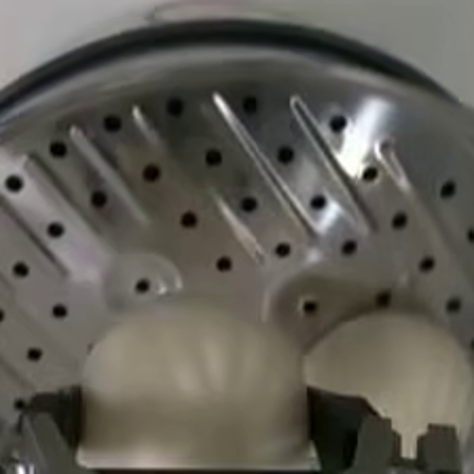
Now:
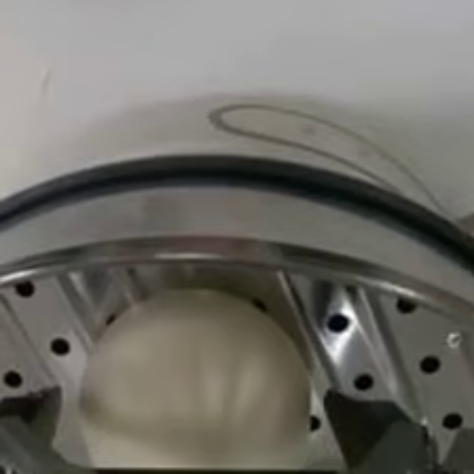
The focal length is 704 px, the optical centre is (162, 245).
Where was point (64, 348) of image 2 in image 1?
[60, 230]
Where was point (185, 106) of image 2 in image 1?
[123, 17]
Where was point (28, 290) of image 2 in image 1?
[17, 185]
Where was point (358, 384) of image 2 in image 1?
[313, 205]
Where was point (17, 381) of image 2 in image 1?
[27, 270]
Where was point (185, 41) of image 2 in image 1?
out of view
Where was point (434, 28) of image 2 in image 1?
out of view
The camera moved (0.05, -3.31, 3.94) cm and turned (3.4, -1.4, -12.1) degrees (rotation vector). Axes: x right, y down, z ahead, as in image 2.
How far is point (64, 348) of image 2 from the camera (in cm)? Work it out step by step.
Same point in image 1: (60, 230)
Lens distortion: small
Corrected for the turn = (60, 230) rotated by (-3.4, 1.4, 12.1) degrees = (78, 252)
Shift in y = 252 - 348 = -96 px
Pixels from centre = 252 - 245 = 7 px
Depth = (focal length × move down - pixels from centre × move ahead) / shift = (704 × (-3.31) - 7 × 3.94) / (-96) = (-2330.24 - 27.58) / (-96) = -2357.82 / (-96) = 24.6 cm
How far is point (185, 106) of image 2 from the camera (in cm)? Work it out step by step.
Same point in image 1: (123, 17)
Lens distortion: small
Corrected for the turn = (123, 17) rotated by (-3.4, 1.4, 12.1) degrees = (184, 61)
Shift in y = 61 - 106 = -45 px
Pixels from centre = 61 - 245 = -184 px
Depth = (focal length × move down - pixels from centre × move ahead) / shift = (704 × (-3.31) - (-184) × 3.94) / (-45) = (-2330.24 - (-724.96)) / (-45) = -1605.28 / (-45) = 35.7 cm
